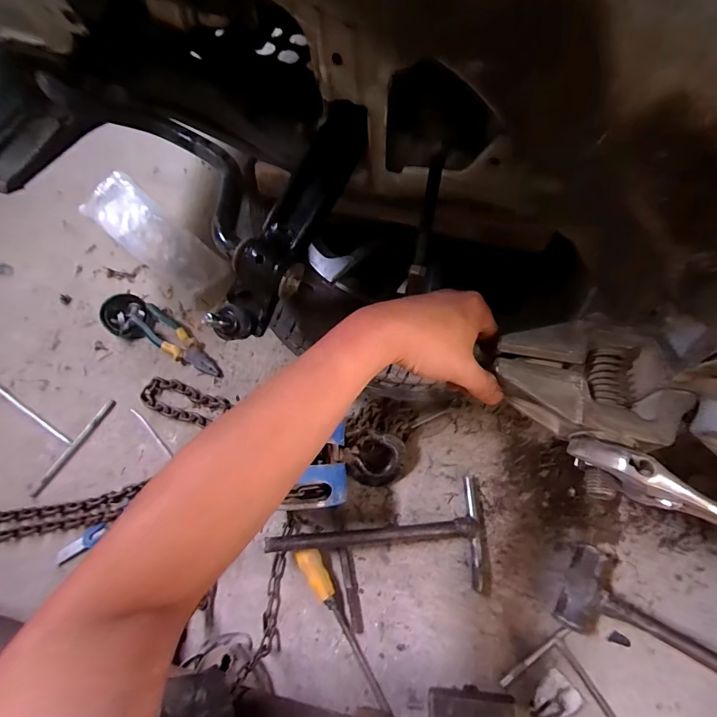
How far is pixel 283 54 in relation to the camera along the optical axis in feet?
2.22

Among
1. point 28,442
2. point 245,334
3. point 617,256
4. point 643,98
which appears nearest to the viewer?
point 643,98

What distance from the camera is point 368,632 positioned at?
1.839ft

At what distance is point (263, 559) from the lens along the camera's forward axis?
1.964 ft

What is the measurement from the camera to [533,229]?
0.52 meters

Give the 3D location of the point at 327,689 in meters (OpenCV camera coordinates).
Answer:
(-0.043, 0.453, 0.539)

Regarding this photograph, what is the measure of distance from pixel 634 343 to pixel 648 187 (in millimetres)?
123

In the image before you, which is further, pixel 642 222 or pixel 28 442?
pixel 28 442

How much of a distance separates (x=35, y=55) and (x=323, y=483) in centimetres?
64.9

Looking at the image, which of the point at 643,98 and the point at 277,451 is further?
the point at 643,98

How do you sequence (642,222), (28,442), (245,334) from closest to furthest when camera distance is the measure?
(642,222)
(245,334)
(28,442)

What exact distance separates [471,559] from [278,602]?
0.29m

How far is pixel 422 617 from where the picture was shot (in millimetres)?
567

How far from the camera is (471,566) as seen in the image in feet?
1.91

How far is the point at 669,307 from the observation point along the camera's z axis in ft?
1.09

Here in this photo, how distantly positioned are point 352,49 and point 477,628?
0.71 m

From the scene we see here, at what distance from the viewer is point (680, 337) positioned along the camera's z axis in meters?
0.34

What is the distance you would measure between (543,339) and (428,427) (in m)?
0.37

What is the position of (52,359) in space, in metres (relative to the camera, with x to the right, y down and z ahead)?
(-0.572, 0.002, 0.735)

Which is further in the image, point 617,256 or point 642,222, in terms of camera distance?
point 617,256

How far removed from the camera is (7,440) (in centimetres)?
64.5

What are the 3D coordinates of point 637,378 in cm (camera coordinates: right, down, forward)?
(23.2, 1.7, 32.7)

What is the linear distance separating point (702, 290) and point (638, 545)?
46.1cm
